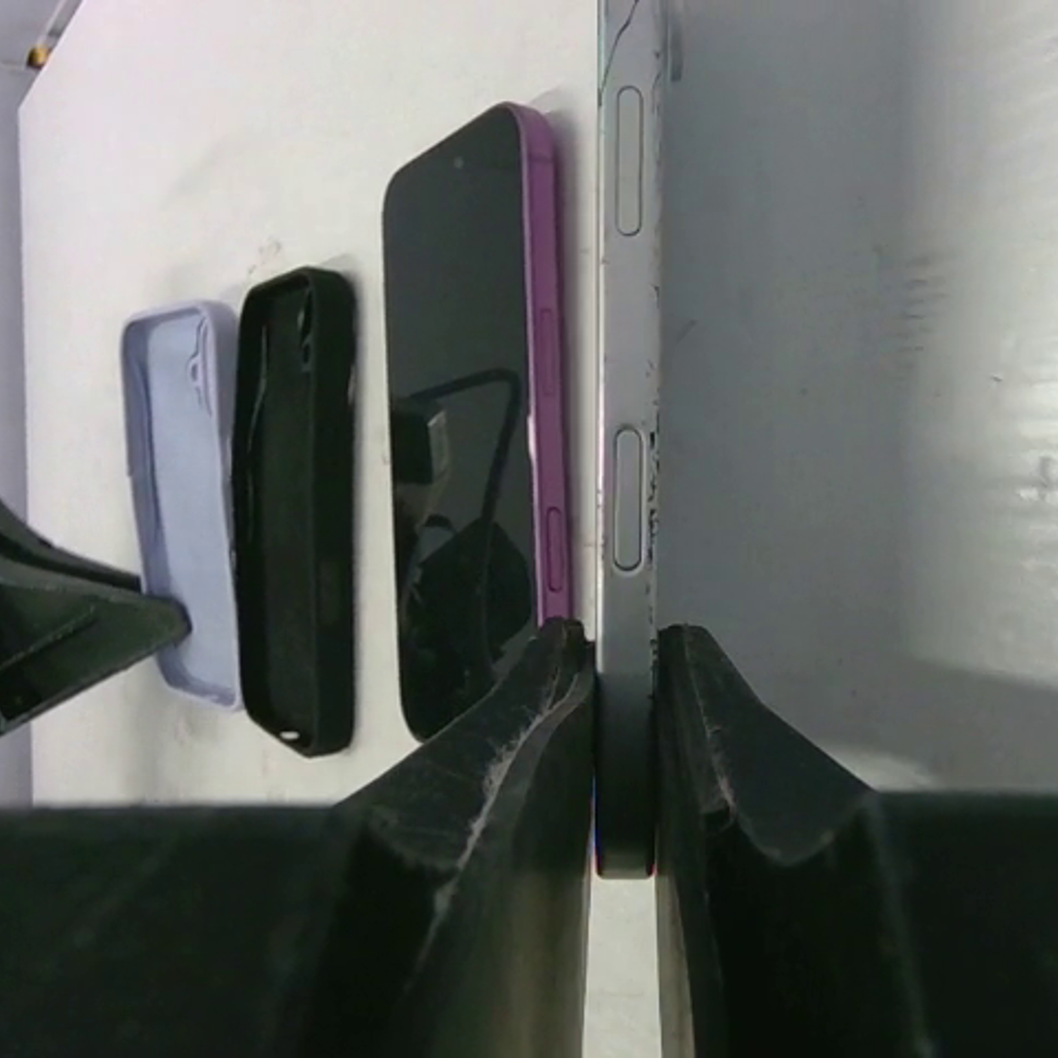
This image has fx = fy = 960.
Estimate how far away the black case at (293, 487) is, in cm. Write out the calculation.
Real size ≈ 15.7 cm
Opposite edges: (292, 746), (295, 272)
Size in pixels = √((295 - 292)² + (746 - 272)²) = 474 px
Depth = focal length · real size / size in pixels = 960 · 15.7 / 474 = 31.8 cm
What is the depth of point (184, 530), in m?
0.39
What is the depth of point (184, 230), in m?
0.42
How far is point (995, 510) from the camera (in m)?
0.13
